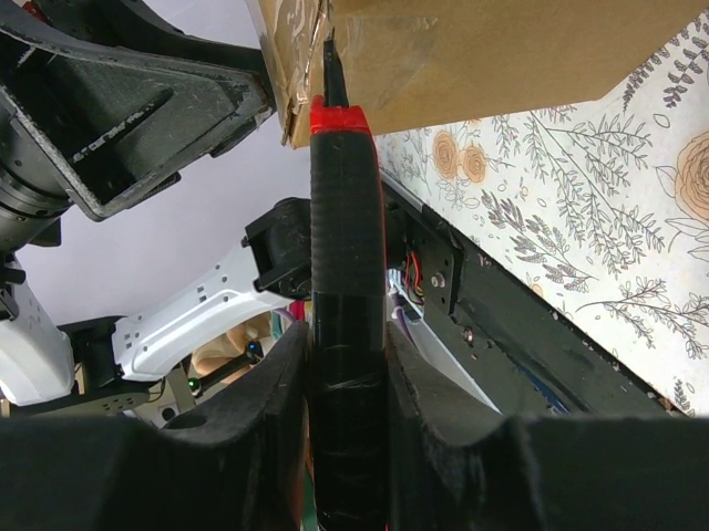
Question: nearer the camera? the point at x=260, y=144 or the point at x=576, y=27
(A) the point at x=260, y=144 (B) the point at x=576, y=27
Answer: B

Question: Check if the point at x=293, y=273 is closer to camera than the point at x=691, y=282.
(A) No (B) Yes
Answer: A

Question: I want to know how far the point at x=499, y=292 is from the camera.
(A) 0.361 m (B) 1.253 m (C) 2.332 m (D) 0.673 m
Answer: A

Question: Do you think the point at x=283, y=458 or the point at x=550, y=456 is closer to the camera?
(A) the point at x=283, y=458 (B) the point at x=550, y=456
Answer: B

